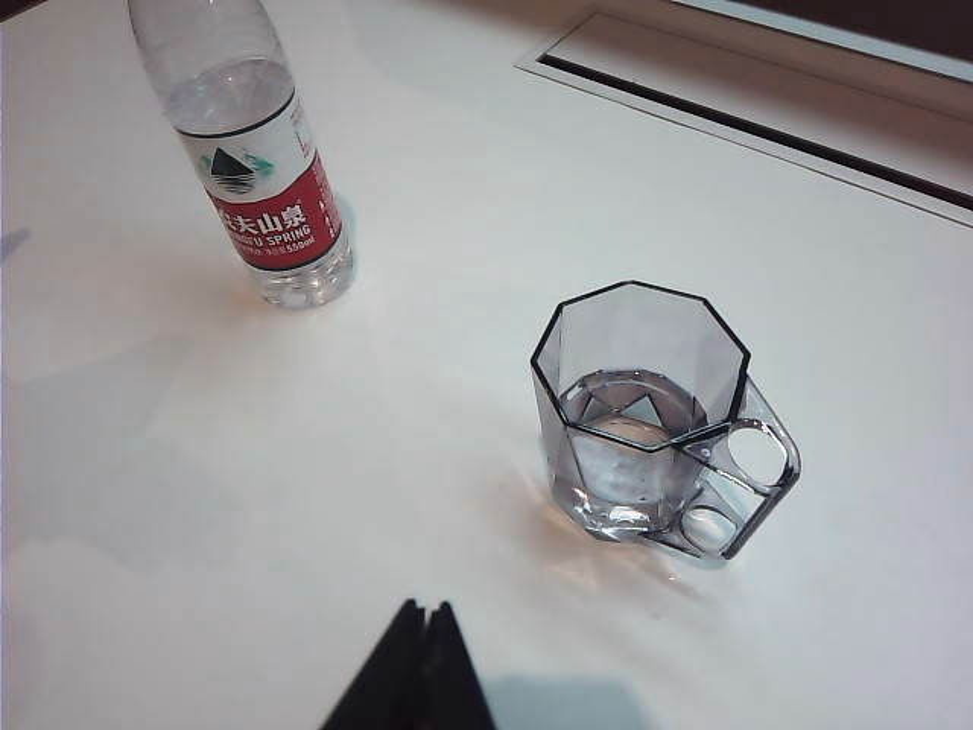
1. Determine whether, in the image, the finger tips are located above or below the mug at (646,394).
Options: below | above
below
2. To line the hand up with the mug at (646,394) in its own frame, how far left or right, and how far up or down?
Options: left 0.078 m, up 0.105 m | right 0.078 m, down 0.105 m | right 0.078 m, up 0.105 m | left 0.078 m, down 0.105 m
right 0.078 m, down 0.105 m
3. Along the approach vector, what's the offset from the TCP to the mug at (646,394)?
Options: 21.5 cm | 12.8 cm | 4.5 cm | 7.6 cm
21.5 cm
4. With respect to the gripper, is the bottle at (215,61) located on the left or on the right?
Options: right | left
left
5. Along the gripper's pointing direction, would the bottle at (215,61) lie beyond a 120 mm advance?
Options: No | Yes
Yes
